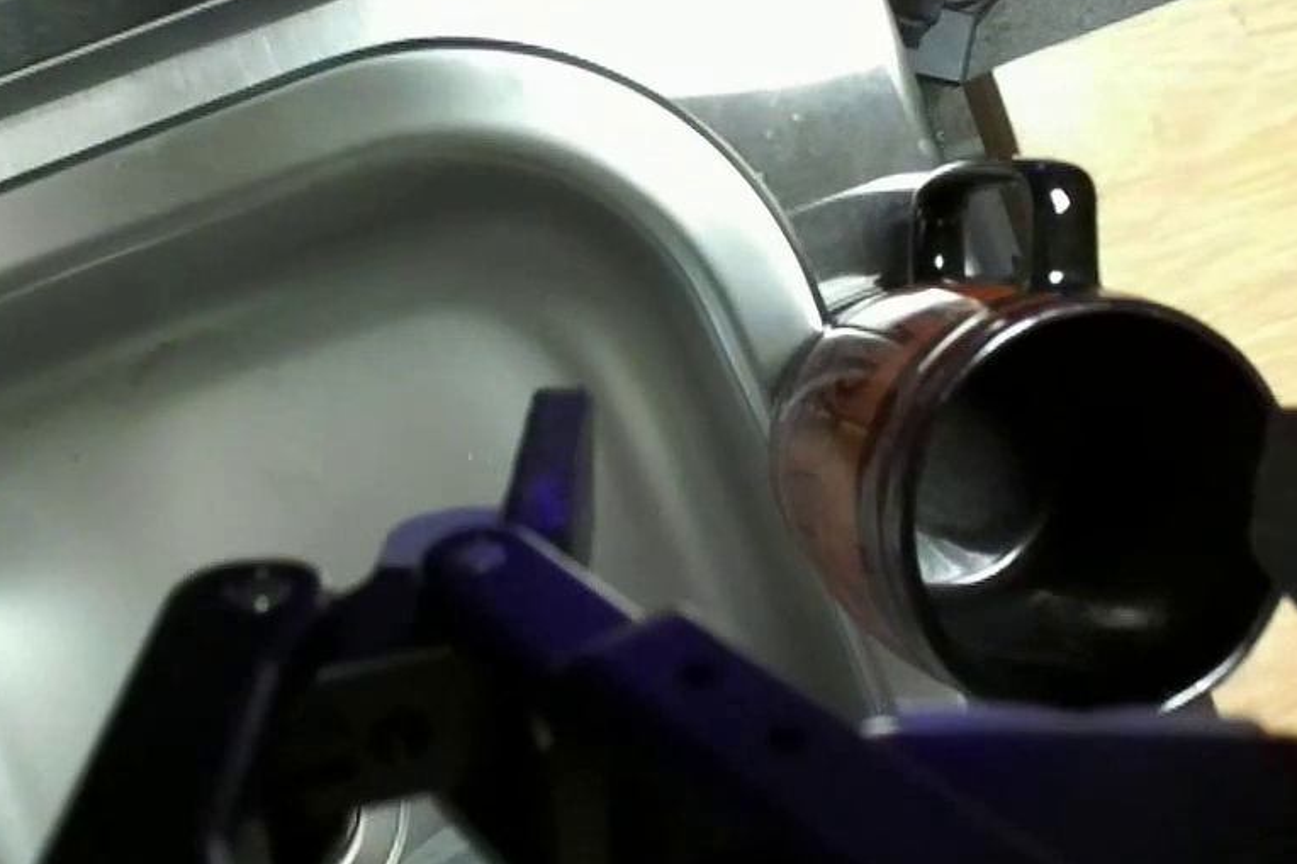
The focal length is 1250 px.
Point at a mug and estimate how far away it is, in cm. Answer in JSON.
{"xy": [1017, 423], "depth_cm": 33.3}
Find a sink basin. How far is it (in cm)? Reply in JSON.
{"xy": [187, 360], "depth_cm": 47.4}
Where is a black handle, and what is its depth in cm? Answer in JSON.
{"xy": [1061, 190], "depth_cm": 26.9}
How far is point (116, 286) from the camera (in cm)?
44.6
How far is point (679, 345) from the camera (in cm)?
41.1
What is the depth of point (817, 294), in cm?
35.5
